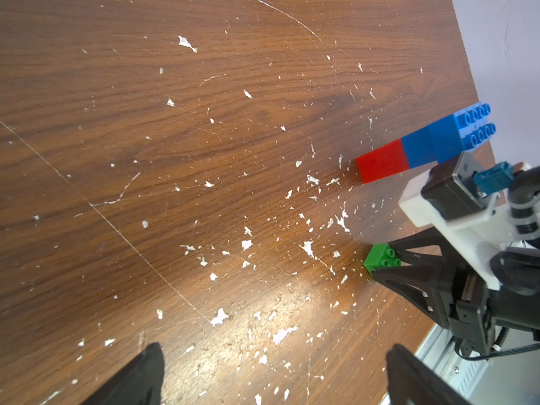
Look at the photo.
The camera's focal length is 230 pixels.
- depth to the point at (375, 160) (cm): 26.8
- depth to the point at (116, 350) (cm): 14.4
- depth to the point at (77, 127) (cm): 15.3
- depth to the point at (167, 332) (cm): 16.0
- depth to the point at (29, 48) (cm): 14.7
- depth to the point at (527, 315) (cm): 16.0
